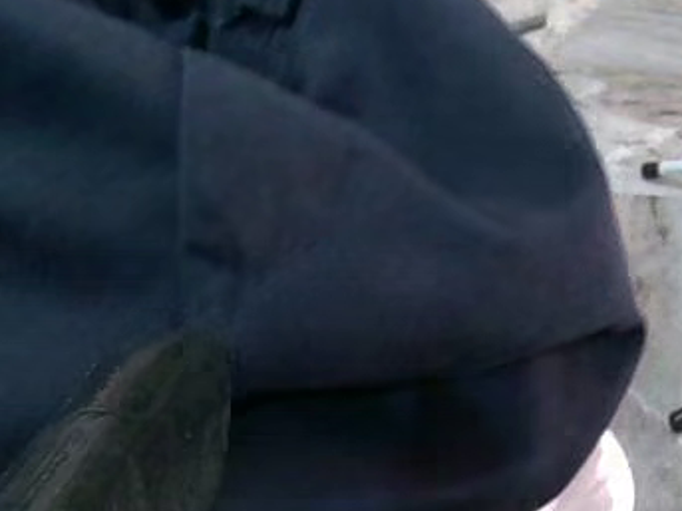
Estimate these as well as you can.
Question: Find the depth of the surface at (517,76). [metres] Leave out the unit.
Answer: 0.174

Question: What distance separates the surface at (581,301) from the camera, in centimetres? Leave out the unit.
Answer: 14.0

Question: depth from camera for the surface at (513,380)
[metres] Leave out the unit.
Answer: 0.135

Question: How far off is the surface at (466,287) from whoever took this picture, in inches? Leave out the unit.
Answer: 5.1

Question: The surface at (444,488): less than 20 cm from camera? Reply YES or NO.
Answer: YES.

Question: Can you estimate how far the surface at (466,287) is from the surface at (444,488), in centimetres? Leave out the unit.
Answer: 3.5

